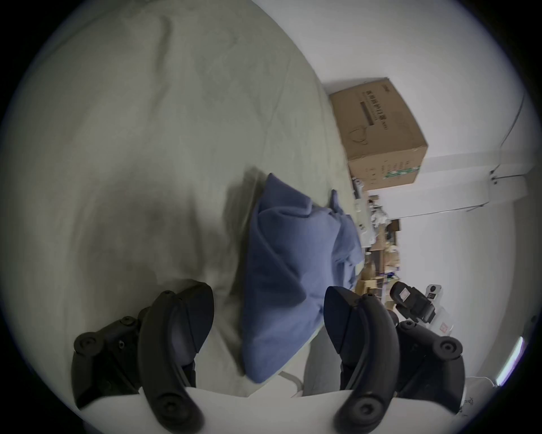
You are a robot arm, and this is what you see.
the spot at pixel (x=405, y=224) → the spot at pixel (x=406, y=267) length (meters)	0.75
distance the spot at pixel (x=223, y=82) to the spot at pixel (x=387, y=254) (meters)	2.76
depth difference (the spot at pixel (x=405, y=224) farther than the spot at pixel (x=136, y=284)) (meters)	2.14
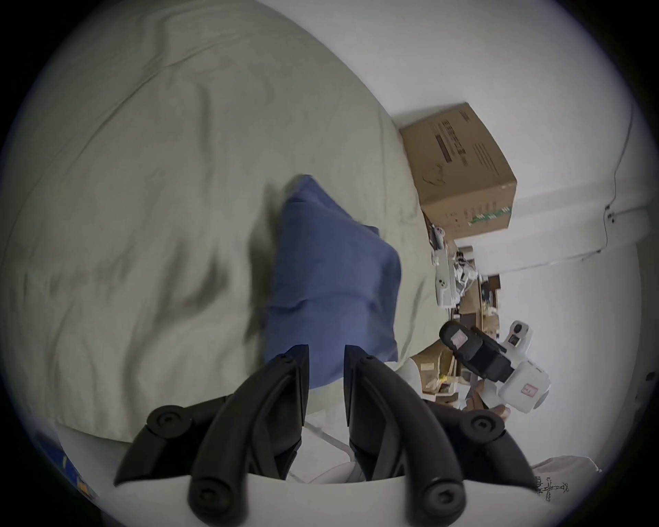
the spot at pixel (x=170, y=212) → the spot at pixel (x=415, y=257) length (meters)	0.61
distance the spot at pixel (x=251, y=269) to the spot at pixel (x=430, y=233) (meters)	0.95
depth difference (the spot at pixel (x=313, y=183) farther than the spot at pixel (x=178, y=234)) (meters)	0.13
